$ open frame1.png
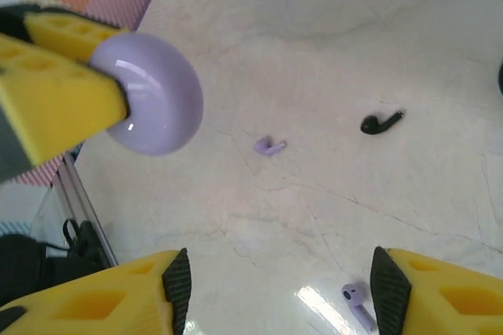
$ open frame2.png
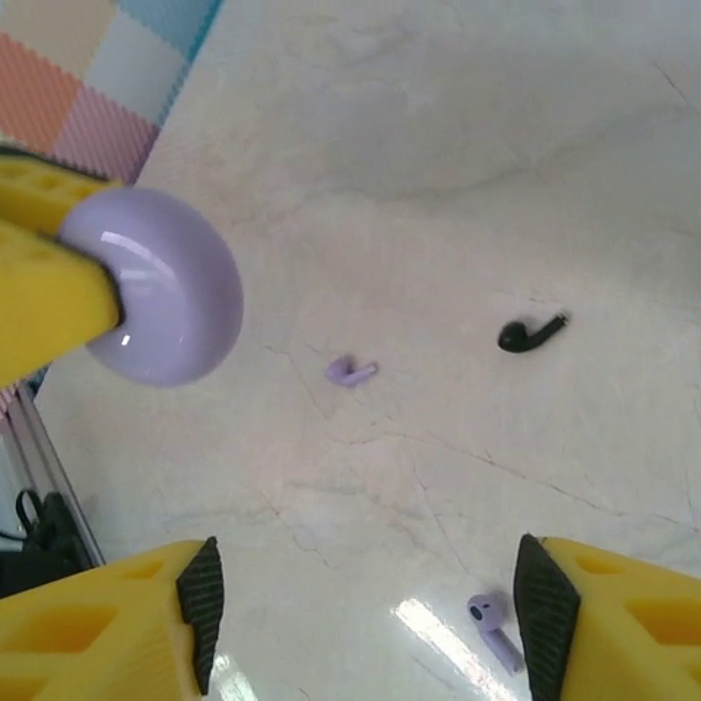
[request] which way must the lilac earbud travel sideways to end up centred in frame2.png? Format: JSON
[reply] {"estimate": "left"}
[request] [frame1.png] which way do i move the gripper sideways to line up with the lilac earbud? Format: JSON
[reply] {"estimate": "right"}
